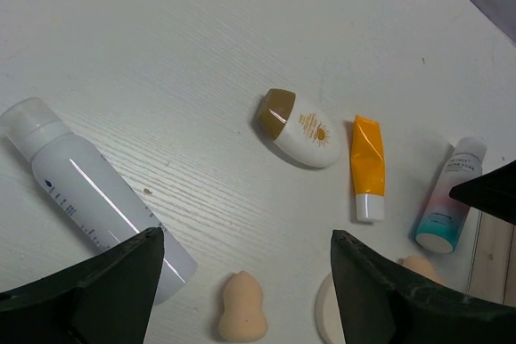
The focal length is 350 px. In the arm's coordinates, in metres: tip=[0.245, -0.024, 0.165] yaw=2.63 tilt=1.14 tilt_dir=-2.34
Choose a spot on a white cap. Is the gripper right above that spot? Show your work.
White cap: at (29, 123)
Going straight down, the gripper lands at: (171, 248)
Error right in the image ≈ -0.096 m
Error up in the image ≈ 0.078 m
Image right, in the arm's axes = (cos(yaw), sin(yaw)) = (cos(2.63), sin(2.63)) = (-0.872, 0.490)
Image up, in the arm's axes = (-sin(yaw), cos(yaw)) = (-0.490, -0.872)
Move = error right × image right + error up × image up = -0.096 × (-0.872, 0.490) + 0.078 × (-0.490, -0.872) = (0.045, -0.115) m
New position = tip + move = (0.245, -0.024) + (0.045, -0.115) = (0.290, -0.139) m
Distance to move = √(0.045² + (-0.115)²) = 0.123 m
Lined up (within 0.02 m)? 0.123 ≥ 0.02, so no
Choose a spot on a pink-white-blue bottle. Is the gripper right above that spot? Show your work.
Pink-white-blue bottle: at (441, 223)
Going straight down, the gripper lands at: (171, 248)
Error right in the image ≈ 0.299 m
Error up in the image ≈ 0.035 m
Image right, in the arm's axes = (cos(yaw), sin(yaw)) = (cos(2.63), sin(2.63)) = (-0.872, 0.490)
Image up, in the arm's axes = (-sin(yaw), cos(yaw)) = (-0.490, -0.872)
Move = error right × image right + error up × image up = 0.299 × (-0.872, 0.490) + 0.035 × (-0.490, -0.872) = (-0.278, 0.116) m
New position = tip + move = (0.245, -0.024) + (-0.278, 0.116) = (-0.033, 0.092) m
Distance to move = √((-0.278)² + 0.116²) = 0.301 m
Lined up (within 0.02 m)? 0.301 ≥ 0.02, so no
